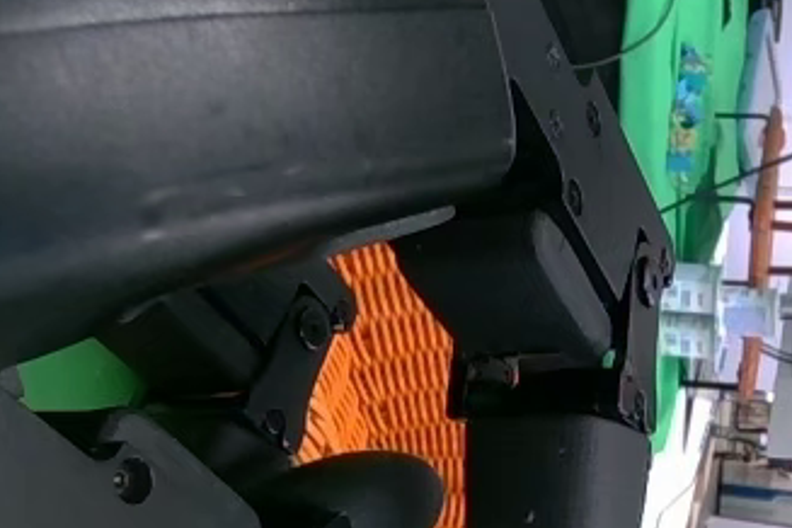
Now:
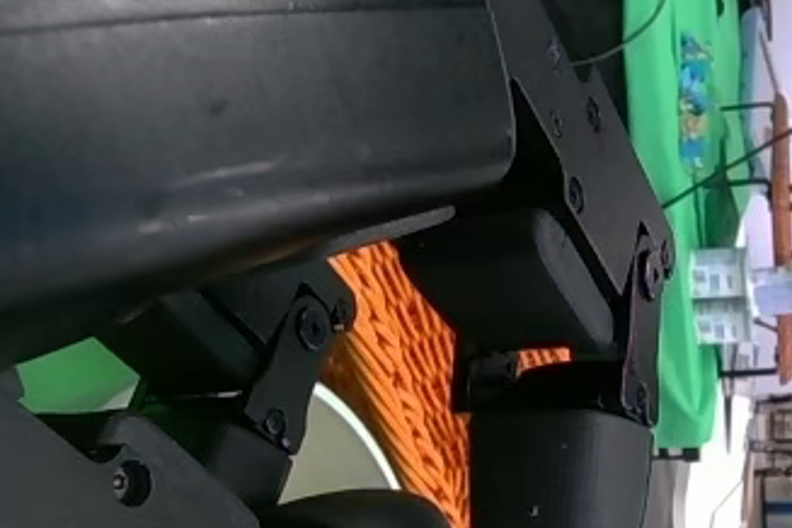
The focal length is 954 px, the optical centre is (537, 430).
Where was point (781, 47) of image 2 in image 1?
[787, 50]
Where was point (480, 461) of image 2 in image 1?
moved
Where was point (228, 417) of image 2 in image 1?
on the gripper
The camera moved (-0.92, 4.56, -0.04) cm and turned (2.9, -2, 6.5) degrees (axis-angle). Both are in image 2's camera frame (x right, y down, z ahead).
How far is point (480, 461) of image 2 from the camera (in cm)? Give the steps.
Same point in image 1: it moved, so can't triangulate
Depth by eye ≈ 13.8 cm
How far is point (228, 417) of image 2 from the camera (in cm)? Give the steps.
Same point in image 1: it moves with the camera, so can't triangulate
Depth by eye ≈ 11.7 cm
